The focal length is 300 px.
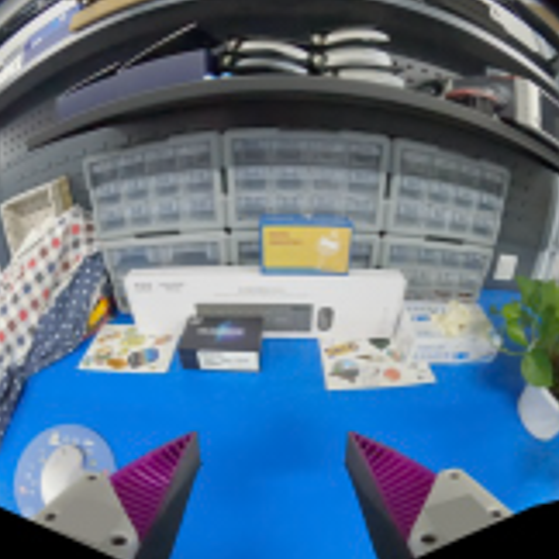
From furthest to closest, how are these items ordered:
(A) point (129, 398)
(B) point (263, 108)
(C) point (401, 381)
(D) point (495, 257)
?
(D) point (495, 257)
(B) point (263, 108)
(C) point (401, 381)
(A) point (129, 398)

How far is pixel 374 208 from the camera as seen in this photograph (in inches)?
20.57

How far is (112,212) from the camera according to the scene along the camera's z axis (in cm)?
53.3

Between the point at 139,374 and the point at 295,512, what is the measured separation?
365 mm

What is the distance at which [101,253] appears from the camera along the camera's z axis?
59.3 cm

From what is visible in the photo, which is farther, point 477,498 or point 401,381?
point 401,381

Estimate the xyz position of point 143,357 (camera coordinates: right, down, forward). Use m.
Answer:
(-0.266, 0.146, 0.533)

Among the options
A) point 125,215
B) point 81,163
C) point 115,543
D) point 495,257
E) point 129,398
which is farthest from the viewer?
point 495,257

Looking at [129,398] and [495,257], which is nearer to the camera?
[129,398]

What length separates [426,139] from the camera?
58.8 cm

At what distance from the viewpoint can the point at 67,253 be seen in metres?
0.56

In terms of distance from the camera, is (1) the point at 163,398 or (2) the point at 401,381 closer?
(1) the point at 163,398

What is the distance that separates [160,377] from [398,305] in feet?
1.51

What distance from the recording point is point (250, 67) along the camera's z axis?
1.240 ft

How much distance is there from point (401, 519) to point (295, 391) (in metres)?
0.42

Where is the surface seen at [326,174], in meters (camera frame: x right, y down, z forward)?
(0.080, -0.183, 0.496)

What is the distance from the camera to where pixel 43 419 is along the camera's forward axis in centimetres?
37.4

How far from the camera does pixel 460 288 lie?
1.981 feet

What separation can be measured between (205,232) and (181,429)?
0.35 meters

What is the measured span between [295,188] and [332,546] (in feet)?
1.78

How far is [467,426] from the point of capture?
0.38m

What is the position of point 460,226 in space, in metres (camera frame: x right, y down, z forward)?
(0.368, -0.121, 0.530)

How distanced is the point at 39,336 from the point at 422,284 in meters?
0.82
